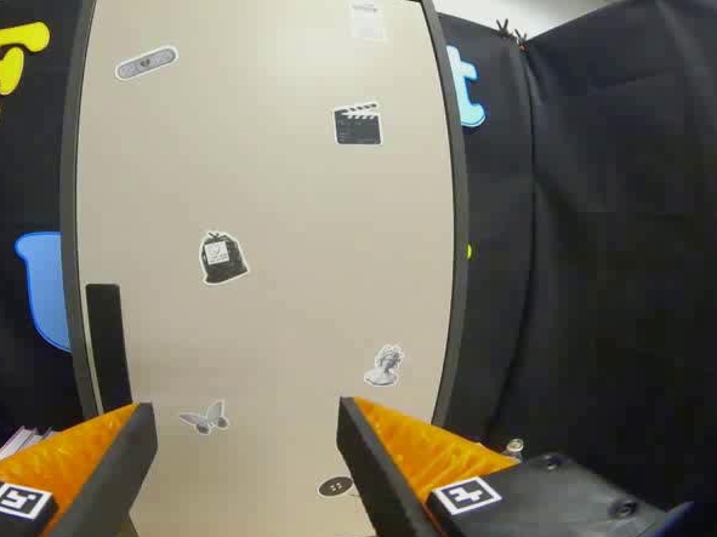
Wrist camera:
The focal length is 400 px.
(1) Camera-to-black vertical handle near [107, 344] range?
Solution: 29.1 centimeters
(2) What is the distance between the camera and the point at [249, 512]?
Solution: 36.1 centimeters
(3) What distance separates the black vertical handle near [107, 344] from the point at [408, 308]?
Solution: 27.3 centimeters
(4) What's the distance to the point at [135, 20] from the camera position?
Solution: 25.9 centimeters
